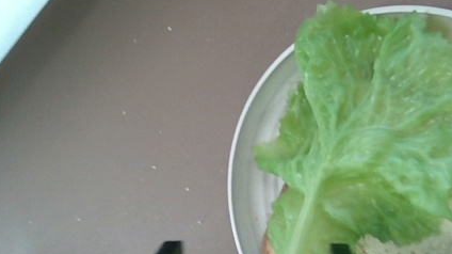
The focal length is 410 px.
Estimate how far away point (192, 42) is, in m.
0.313
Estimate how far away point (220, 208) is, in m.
0.299
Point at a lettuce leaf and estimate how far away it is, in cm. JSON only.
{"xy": [390, 128], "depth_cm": 18.8}
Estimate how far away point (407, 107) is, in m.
0.188
